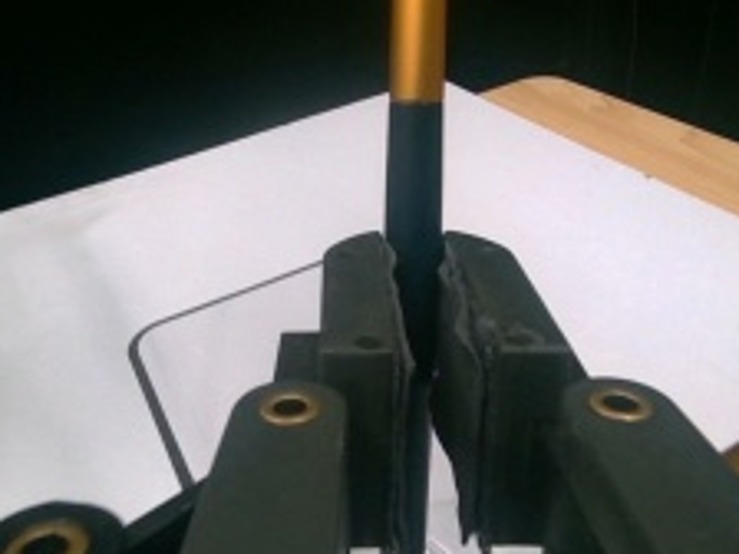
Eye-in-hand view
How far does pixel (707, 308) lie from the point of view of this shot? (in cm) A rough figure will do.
That's 29 cm.
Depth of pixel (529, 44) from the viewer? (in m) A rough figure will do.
Estimated at 1.29 m.
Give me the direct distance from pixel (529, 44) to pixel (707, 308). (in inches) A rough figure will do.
roughly 43 in
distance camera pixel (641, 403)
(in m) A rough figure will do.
0.07 m from the camera.
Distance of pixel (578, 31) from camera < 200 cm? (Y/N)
Y
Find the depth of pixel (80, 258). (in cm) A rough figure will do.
About 37 cm.
